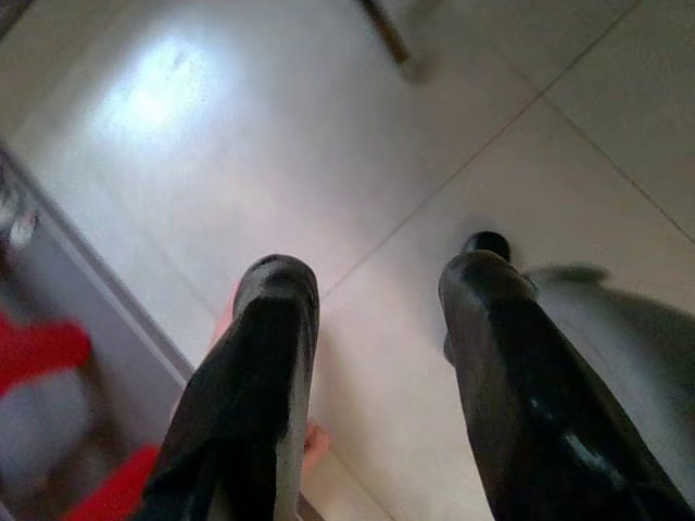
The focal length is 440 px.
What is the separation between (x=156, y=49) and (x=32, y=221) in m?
0.33

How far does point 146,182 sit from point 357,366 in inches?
16.12

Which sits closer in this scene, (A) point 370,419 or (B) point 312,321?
(B) point 312,321

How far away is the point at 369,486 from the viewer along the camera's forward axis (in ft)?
2.06

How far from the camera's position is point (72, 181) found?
2.166 ft

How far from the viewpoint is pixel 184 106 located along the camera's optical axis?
63.4 cm

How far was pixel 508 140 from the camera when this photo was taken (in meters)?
0.59

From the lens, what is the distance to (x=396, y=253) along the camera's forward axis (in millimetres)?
614

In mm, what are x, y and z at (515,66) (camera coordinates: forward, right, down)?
(579, 218, -255)

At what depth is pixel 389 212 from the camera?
61.3cm

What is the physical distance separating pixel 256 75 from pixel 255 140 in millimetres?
90

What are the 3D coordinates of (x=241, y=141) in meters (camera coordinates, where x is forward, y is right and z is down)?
(0.628, -0.154, -0.168)

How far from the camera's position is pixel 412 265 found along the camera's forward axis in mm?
611

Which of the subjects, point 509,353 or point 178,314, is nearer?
point 509,353

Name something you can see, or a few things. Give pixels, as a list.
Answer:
- pale tiled floor (358, 141)

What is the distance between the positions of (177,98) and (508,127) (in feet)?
1.53

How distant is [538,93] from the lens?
1.902 feet
